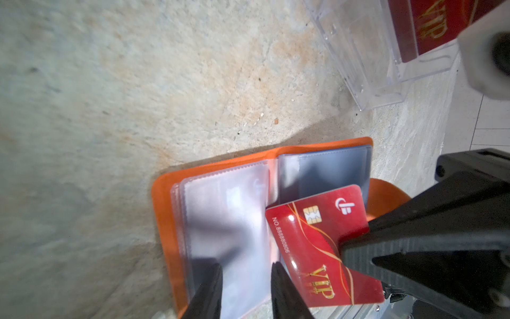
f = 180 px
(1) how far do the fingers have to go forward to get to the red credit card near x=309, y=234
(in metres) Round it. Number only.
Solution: 0.02
